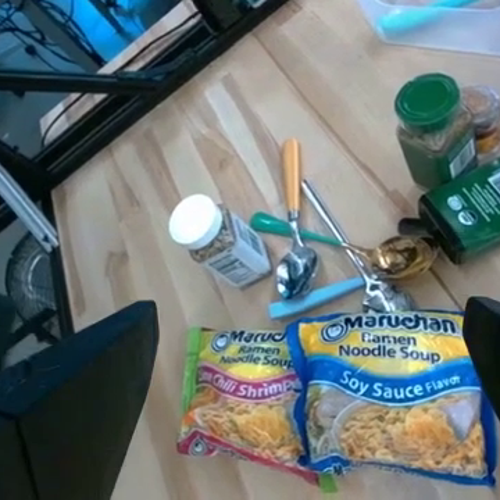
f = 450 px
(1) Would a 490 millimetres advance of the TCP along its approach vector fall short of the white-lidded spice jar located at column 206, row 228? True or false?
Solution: False
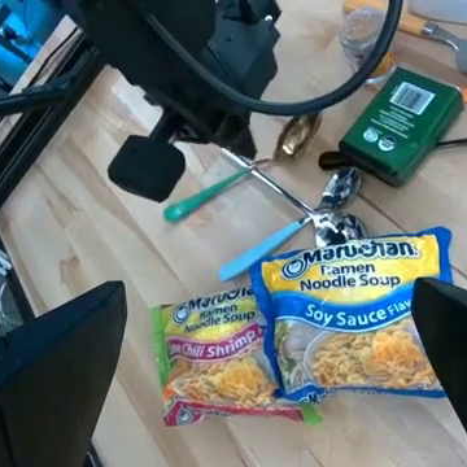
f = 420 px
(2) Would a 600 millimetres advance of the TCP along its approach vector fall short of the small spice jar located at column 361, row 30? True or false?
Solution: False
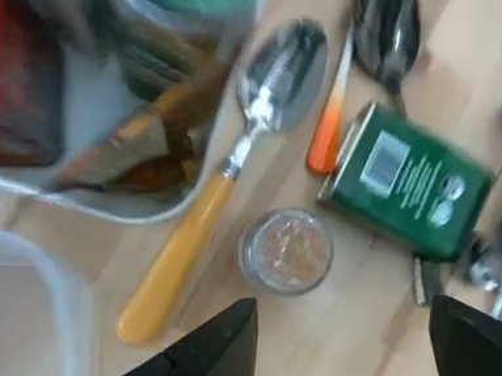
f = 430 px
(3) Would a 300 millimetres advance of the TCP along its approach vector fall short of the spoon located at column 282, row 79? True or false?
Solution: False
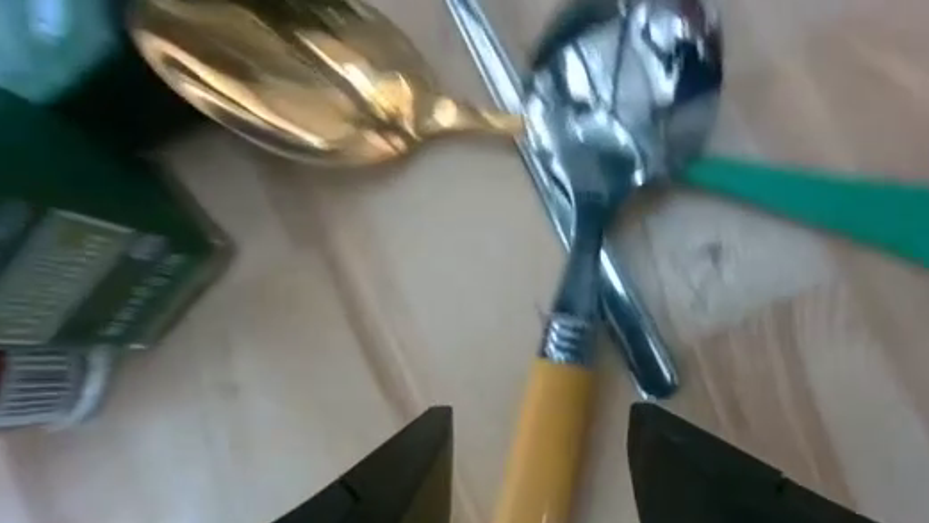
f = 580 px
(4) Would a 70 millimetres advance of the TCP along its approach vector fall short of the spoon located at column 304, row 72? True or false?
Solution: False
